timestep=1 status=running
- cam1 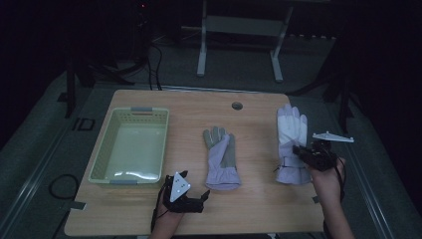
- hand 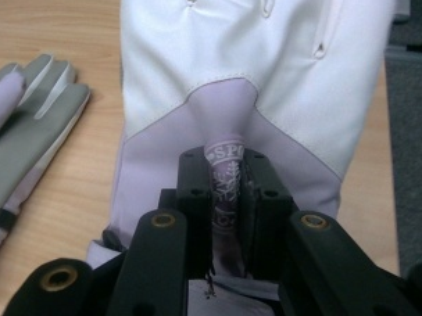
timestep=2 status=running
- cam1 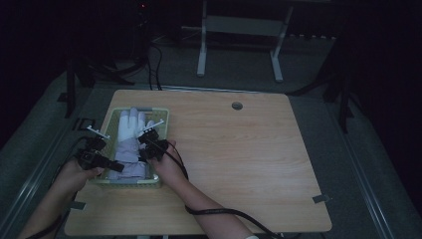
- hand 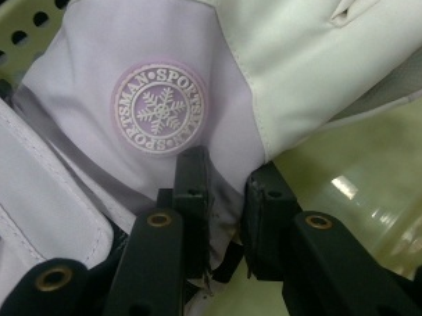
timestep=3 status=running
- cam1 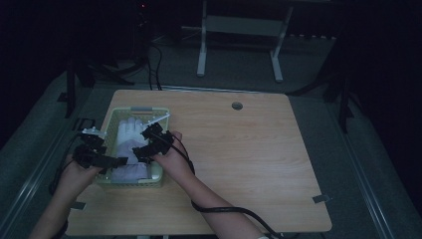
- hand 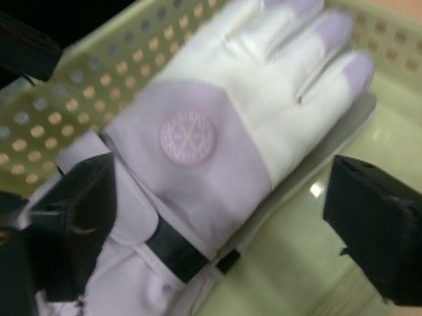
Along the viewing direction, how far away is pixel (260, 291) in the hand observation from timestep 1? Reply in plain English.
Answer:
The range from the camera to pixel (260, 291) in the hand observation from timestep 1 is 9 cm.
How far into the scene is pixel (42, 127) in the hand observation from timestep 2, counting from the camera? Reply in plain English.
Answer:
Pixel (42, 127) in the hand observation from timestep 2 lies at roughly 9 cm from the camera.
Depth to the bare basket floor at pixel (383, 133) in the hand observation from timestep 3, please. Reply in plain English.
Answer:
The z-distance from the camera to the bare basket floor at pixel (383, 133) in the hand observation from timestep 3 is 22 cm.
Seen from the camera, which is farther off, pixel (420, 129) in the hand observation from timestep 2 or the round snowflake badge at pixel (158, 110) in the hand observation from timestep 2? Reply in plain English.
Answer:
In terms of distance to the camera, between pixel (420, 129) in the hand observation from timestep 2 and the round snowflake badge at pixel (158, 110) in the hand observation from timestep 2 the larger belongs to pixel (420, 129) in the hand observation from timestep 2.
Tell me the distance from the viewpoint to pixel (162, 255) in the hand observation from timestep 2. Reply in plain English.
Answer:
Along the camera's viewing axis, pixel (162, 255) in the hand observation from timestep 2 is 6 cm out.
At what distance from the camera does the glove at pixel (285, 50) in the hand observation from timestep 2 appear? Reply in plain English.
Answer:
The glove at pixel (285, 50) in the hand observation from timestep 2 lies at roughly 9 cm from the camera.
